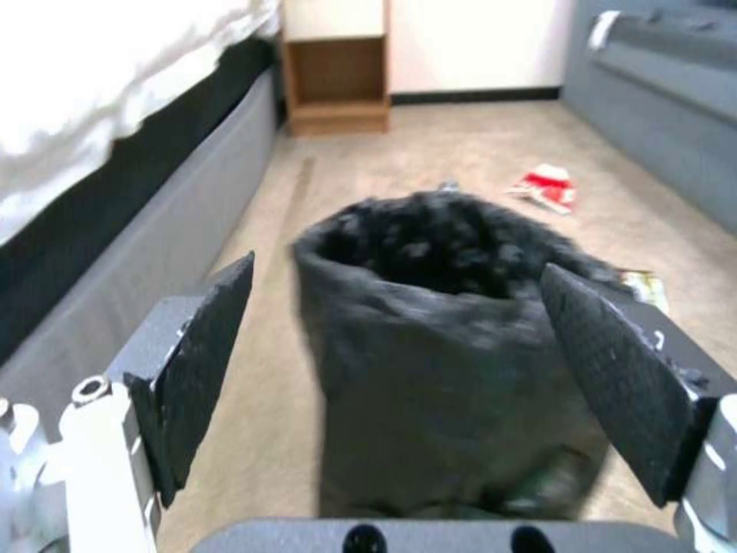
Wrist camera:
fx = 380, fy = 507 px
How far is the trash bin near (x=445, y=345) from where the picture was taken?
1. 412 mm
2. 188 mm
Answer: 2
If you measured straight from the trash bin near (x=445, y=345) to point (x=652, y=387) with a ruler, what would you get?
1. 105 mm
2. 53 mm
3. 74 mm
Answer: 1
What's the depth to point (x=352, y=79)?
1. 763 mm
2. 1620 mm
3. 1112 mm
Answer: 2
From this vantage point, how far off is point (x=705, y=142)?
1. 934 mm
2. 2731 mm
3. 1598 mm
Answer: 1
